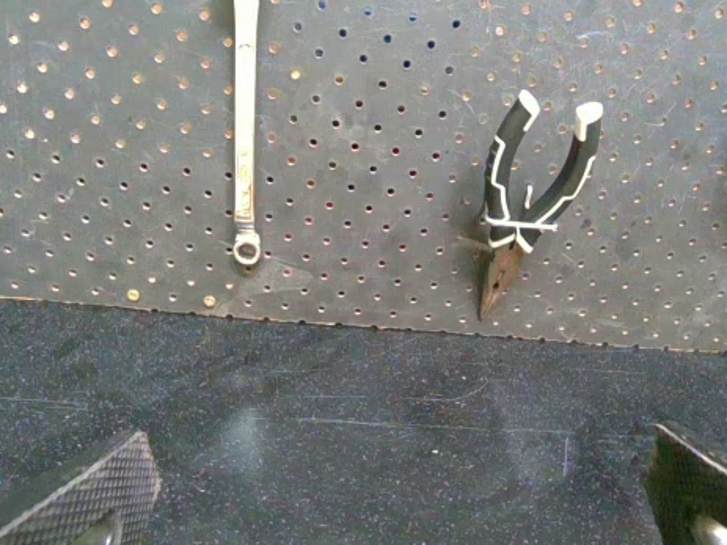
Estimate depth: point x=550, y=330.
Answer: It's roughly 0.379 m from the lens.
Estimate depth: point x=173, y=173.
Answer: It's roughly 0.325 m from the lens.
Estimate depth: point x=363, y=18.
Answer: It's roughly 0.289 m from the lens.
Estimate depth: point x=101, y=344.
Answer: It's roughly 0.333 m from the lens.
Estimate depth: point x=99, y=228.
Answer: It's roughly 0.340 m from the lens.
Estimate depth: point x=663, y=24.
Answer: It's roughly 0.290 m from the lens.
